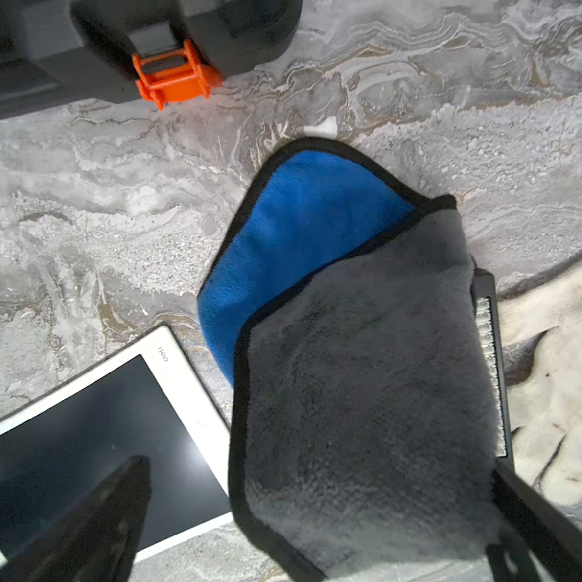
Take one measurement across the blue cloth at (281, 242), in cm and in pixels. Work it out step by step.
True size ≈ 14.9 cm
Edges: (200, 321), (362, 165)
Size in pixels = √((362 − 200)² + (321 − 165)²) = 225 px
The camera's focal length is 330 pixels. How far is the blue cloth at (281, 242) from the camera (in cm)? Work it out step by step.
Depth = focal length × true size / size in pixels = 330 × 14.9 / 225 = 21.9 cm
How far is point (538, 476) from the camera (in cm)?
25.1
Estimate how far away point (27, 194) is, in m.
0.23
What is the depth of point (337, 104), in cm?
20.7
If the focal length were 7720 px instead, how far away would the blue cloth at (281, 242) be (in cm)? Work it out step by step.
Depth = focal length × true size / size in pixels = 7720 × 14.9 / 225 = 511.2 cm
